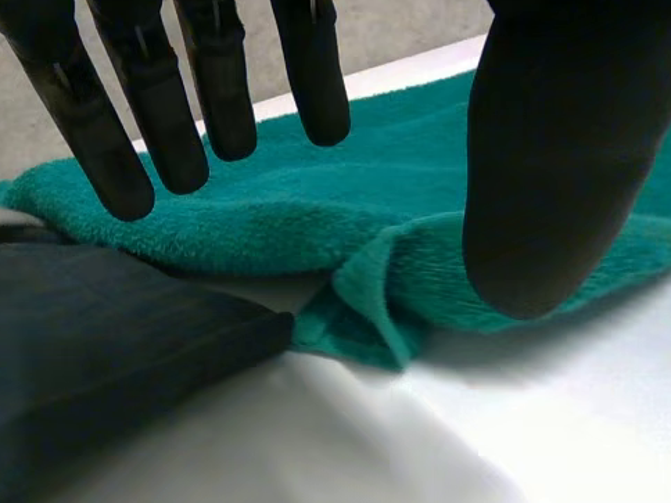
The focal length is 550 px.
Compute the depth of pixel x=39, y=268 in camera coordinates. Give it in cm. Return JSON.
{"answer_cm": 22.0}

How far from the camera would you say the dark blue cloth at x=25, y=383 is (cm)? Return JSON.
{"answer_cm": 15.3}

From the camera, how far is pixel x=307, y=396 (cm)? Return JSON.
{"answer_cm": 17.8}

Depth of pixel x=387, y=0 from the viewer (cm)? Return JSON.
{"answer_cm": 79.3}

